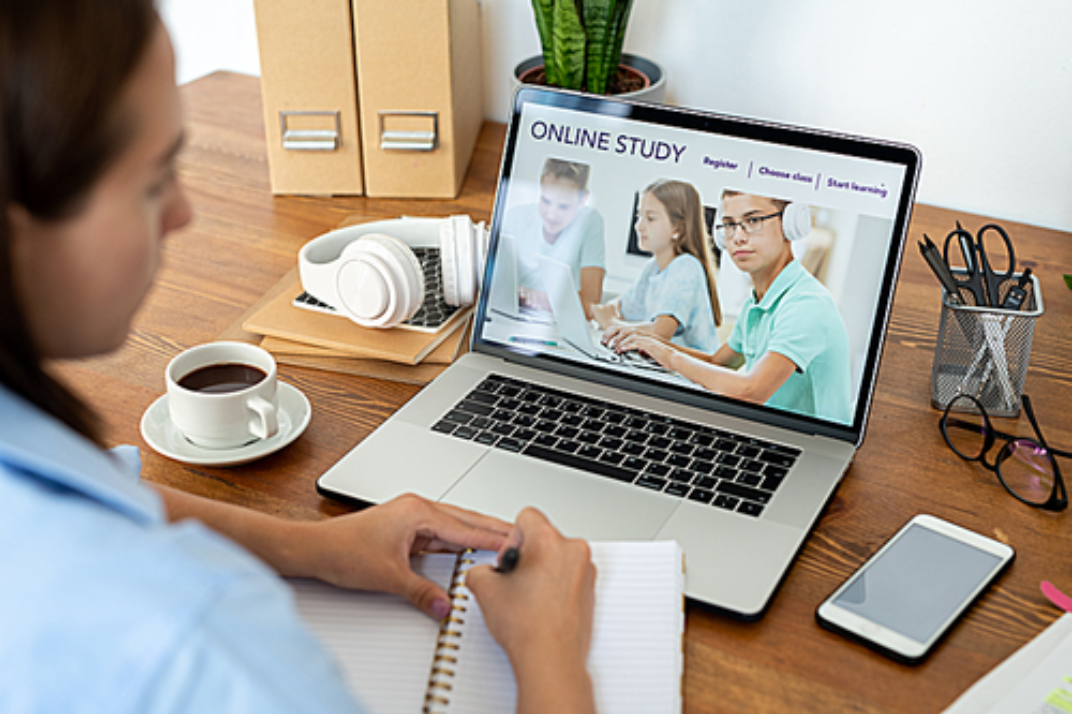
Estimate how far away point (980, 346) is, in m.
0.85
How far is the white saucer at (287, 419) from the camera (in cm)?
80.2
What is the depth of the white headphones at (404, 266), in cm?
94.4
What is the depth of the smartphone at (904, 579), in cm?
66.8
